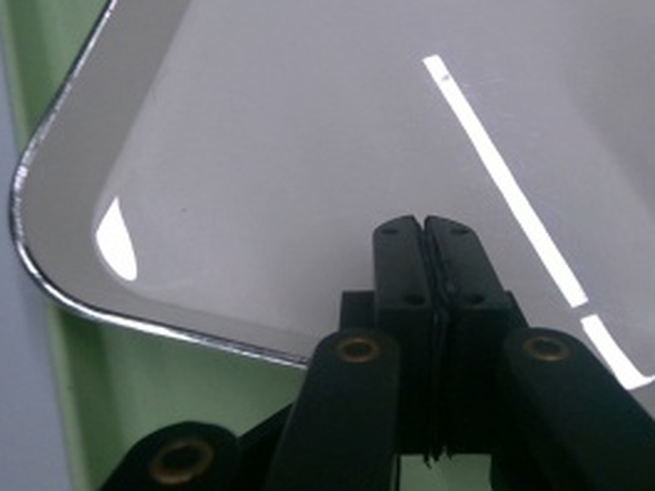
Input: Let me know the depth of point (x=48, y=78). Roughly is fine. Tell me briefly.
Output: Close to 15 cm.
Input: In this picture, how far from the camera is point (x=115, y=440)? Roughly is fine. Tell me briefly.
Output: About 11 cm from the camera.
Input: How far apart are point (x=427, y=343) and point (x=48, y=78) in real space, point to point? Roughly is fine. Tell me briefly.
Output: Somewhere around 13 cm.
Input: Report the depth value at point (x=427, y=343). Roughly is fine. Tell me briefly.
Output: I'd estimate 8 cm.
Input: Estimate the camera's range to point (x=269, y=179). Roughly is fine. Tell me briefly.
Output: Close to 13 cm.
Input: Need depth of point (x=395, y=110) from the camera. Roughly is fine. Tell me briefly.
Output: About 14 cm.
